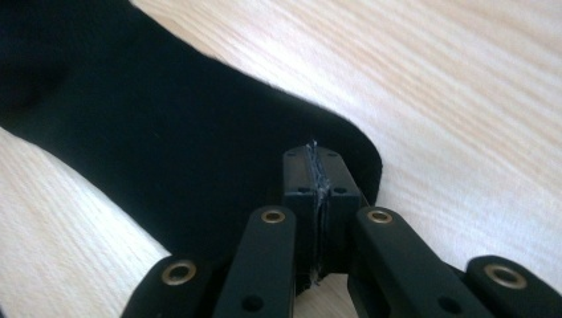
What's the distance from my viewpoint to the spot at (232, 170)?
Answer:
10.4 cm
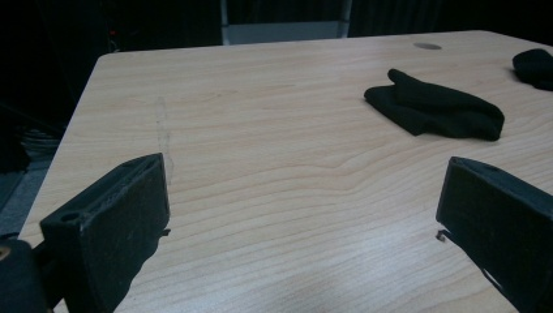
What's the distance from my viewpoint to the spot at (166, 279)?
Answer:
13.9 cm
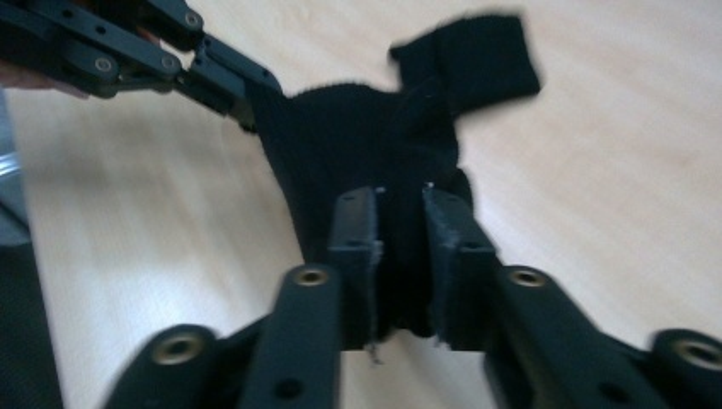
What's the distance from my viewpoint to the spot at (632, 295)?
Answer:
18.3 cm
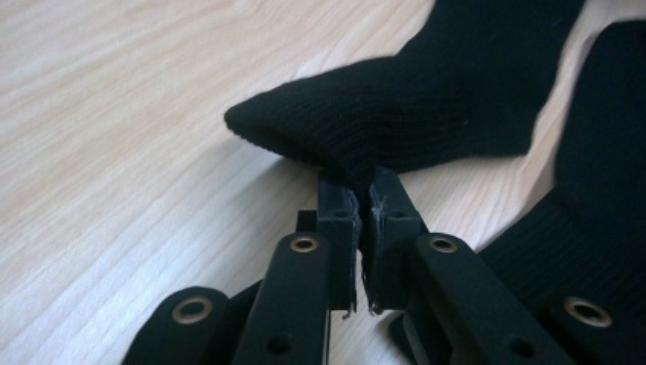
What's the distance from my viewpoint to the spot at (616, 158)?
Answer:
16.4 cm
